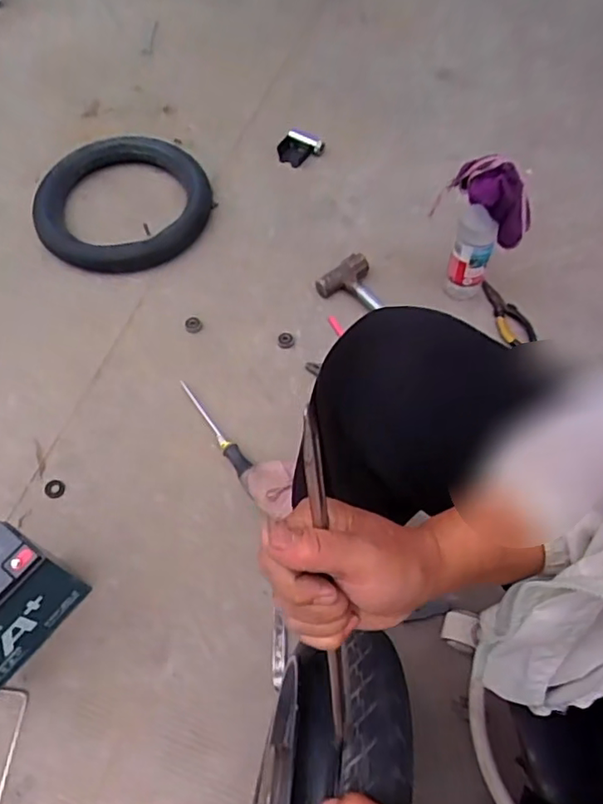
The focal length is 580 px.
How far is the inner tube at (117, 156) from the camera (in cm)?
109.5
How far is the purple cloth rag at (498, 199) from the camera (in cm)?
85.9
